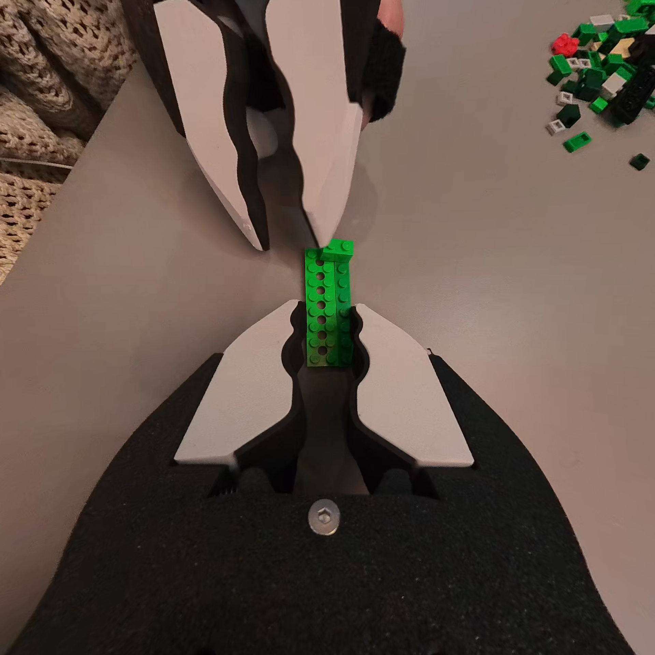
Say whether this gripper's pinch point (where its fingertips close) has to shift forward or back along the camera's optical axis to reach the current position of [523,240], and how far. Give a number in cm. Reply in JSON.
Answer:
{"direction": "forward", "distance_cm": 2.0}

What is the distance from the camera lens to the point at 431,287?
0.154 m

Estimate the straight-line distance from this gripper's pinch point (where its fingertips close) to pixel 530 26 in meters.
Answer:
0.257

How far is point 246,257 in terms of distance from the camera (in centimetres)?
15.1

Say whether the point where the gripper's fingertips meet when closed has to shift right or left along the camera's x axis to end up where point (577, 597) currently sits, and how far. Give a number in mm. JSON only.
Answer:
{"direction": "right", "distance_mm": 40}

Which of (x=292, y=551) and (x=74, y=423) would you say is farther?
(x=74, y=423)

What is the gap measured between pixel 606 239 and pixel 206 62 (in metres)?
0.228

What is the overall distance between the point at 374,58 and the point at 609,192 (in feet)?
0.582

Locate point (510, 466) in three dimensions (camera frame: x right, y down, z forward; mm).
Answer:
(41, 31, 62)

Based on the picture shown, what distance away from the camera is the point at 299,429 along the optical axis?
76 mm

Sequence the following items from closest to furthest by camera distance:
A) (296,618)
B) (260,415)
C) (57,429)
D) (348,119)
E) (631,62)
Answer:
(296,618) → (260,415) → (348,119) → (57,429) → (631,62)

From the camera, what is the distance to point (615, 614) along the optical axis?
0.126 m

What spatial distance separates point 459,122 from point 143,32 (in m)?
0.173

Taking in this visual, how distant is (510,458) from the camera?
63 mm

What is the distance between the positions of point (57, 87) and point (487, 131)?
29.7cm

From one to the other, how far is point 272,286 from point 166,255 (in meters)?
0.060

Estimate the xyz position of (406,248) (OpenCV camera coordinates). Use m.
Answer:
(0.045, -0.045, 0.158)

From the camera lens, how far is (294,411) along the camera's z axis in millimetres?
73

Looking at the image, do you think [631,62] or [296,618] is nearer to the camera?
[296,618]

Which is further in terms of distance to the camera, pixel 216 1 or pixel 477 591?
pixel 216 1

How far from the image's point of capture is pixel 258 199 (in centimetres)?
13.3

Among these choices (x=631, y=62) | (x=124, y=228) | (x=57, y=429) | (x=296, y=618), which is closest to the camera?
(x=296, y=618)

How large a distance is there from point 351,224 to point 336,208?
0.133 feet

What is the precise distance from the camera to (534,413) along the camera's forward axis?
14.3 centimetres

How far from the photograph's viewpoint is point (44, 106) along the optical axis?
201 mm

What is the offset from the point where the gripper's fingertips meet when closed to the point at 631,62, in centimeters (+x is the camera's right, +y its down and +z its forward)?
(21.2, -17.5, 4.8)

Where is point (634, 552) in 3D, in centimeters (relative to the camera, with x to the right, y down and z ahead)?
(14.8, 10.8, 13.2)
